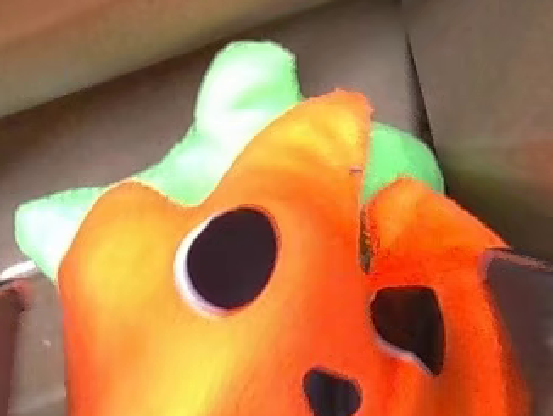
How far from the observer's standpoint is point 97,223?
0.371 ft

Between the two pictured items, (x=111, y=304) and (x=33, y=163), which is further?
(x=33, y=163)

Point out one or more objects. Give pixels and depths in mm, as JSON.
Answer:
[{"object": "orange pumpkin plush", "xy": [284, 398], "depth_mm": 98}]

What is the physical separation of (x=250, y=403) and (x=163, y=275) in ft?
0.078

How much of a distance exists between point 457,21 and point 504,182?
0.040 m

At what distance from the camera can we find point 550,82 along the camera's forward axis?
0.457 feet

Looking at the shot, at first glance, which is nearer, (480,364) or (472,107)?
(480,364)

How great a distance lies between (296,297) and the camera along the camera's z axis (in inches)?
3.95

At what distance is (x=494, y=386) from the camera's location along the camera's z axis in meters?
0.114

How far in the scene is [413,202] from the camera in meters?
0.137

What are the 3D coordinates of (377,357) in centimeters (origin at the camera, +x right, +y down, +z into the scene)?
(1.6, 2.4, 11.0)

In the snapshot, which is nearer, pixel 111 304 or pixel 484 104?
pixel 111 304

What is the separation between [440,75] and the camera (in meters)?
0.182

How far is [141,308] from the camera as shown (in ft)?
0.333

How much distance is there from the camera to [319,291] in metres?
0.103

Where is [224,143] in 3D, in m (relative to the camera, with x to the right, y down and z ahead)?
(-0.010, -0.013, 0.132)

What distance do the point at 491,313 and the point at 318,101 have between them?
0.052m

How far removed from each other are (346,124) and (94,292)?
0.059 m
